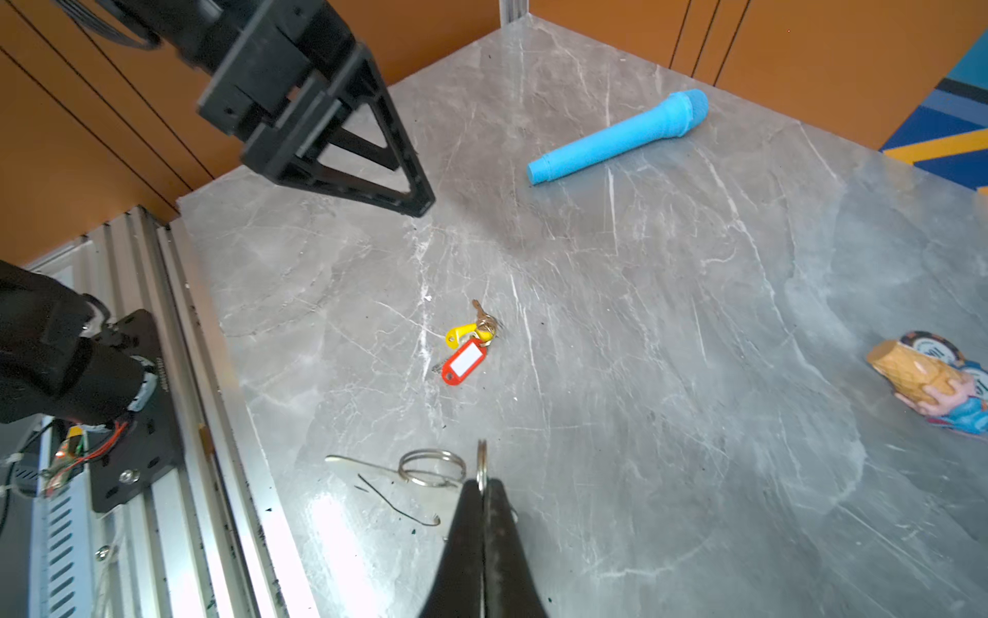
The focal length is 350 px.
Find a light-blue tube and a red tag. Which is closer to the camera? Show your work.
Light-blue tube: at (681, 112), depth ≈ 41.6 cm
Red tag: at (471, 355), depth ≈ 32.4 cm
Depths: 32.4 < 41.6
Answer: red tag
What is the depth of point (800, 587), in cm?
22.2
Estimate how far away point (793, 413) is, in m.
0.273
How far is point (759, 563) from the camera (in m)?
0.230
